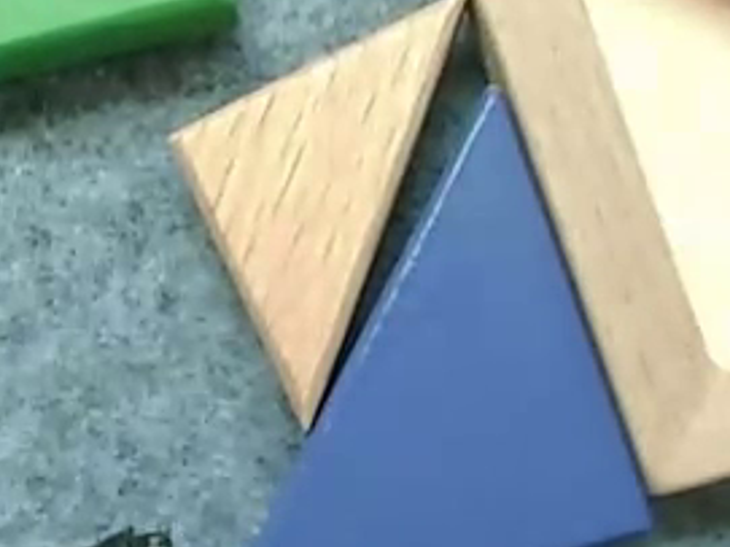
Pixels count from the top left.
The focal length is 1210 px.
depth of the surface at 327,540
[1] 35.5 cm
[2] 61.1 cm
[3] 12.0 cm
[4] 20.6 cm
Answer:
[3]
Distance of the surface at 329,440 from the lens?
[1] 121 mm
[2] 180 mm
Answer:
[1]
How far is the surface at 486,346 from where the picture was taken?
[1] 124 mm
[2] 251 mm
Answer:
[1]
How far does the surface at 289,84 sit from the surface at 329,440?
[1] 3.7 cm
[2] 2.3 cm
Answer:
[1]
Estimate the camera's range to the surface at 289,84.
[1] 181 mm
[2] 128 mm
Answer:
[2]
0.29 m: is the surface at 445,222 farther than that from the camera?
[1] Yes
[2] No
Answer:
[2]
